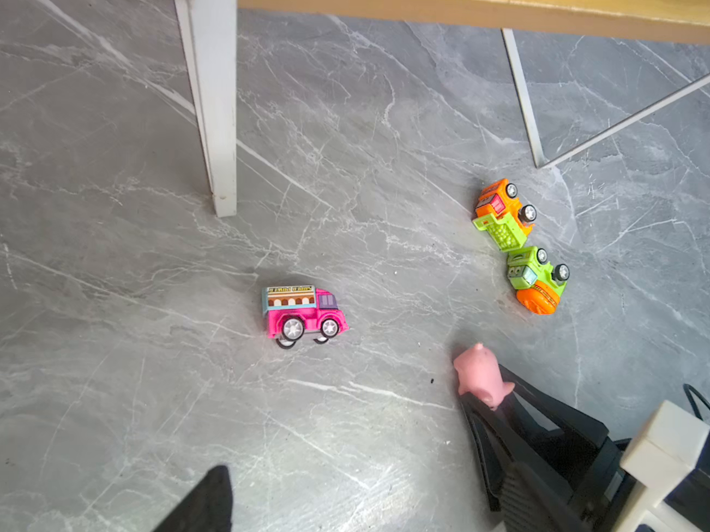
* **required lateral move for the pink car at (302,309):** Left.
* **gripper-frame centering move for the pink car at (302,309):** Left 0.039 metres, down 0.027 metres.
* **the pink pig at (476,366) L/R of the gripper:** Right.
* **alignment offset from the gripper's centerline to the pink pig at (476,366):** Right 0.078 metres, down 0.082 metres.
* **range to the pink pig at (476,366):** 0.259 metres.
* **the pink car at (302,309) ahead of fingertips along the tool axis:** 0.128 metres.
